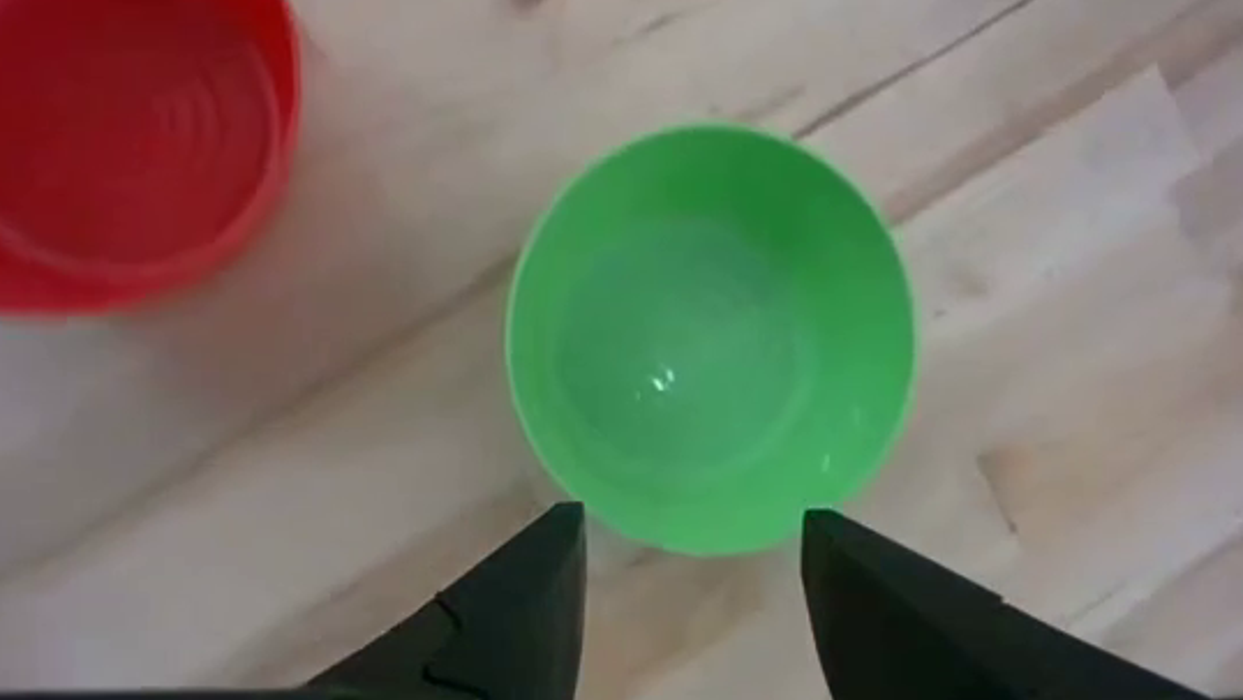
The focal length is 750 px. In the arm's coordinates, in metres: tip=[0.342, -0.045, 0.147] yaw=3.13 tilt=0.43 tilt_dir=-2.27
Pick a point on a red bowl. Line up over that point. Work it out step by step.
Red bowl: pixel (79, 128)
Going straight down, the gripper lands at: (561, 468)
Offset right in the image: about -0.131 m
Offset up in the image: about 0.097 m
Image right, in the arm's axes = (cos(yaw), sin(yaw)) = (cos(3.13), sin(3.13)) = (-1.000, 0.012)
Image up, in the arm's axes = (-sin(yaw), cos(yaw)) = (-0.012, -1.000)
Move = offset right * image right + offset up * image up = -0.131 * (-1.000, 0.012) + 0.097 * (-0.012, -1.000) = (0.130, -0.099) m
Goal = tip + move = (0.342, -0.045) + (0.130, -0.099) = (0.472, -0.144) m
Distance to move = sqrt(0.130^2 + (-0.099)^2) = 0.163 m
Lined up already (within 0.02 m)? 0.163 >= 0.02, so no
